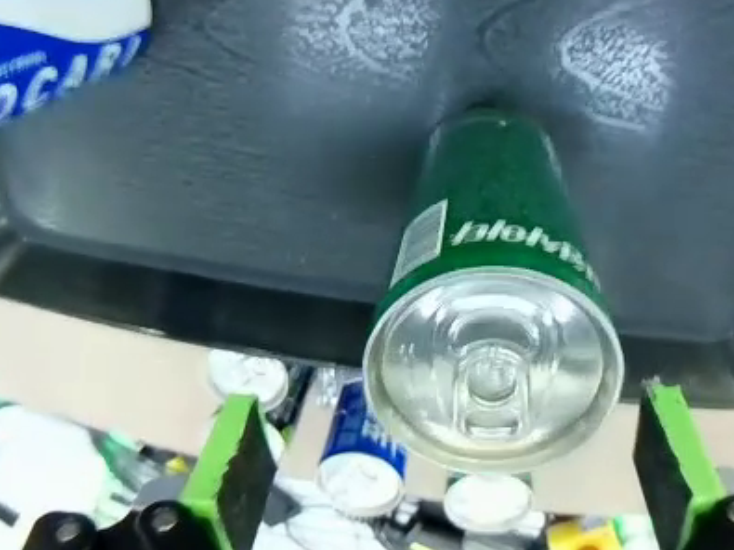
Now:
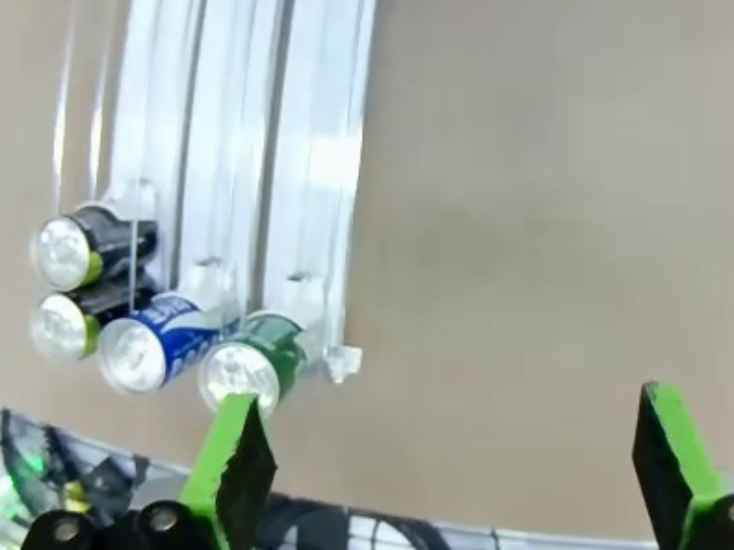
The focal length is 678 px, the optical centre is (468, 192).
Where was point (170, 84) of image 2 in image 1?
hidden
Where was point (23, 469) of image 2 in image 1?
[113, 446]
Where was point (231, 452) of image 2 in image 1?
on the gripper
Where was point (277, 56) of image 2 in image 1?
hidden
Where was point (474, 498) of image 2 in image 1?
[635, 496]
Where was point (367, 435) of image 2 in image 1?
hidden
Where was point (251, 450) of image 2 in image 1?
on the gripper
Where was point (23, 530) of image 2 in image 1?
[121, 506]
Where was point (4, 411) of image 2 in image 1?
hidden
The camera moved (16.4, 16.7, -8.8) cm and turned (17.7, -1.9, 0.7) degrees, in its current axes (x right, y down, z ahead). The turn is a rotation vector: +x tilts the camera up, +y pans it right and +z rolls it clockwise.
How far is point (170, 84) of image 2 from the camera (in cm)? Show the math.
Same point in image 1: hidden, so can't triangulate
Estimated depth ≈ 50.9 cm
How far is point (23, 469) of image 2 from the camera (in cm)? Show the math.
Same point in image 1: (113, 446)
Lens distortion: too large to triangulate
Estimated depth ≈ 68.9 cm
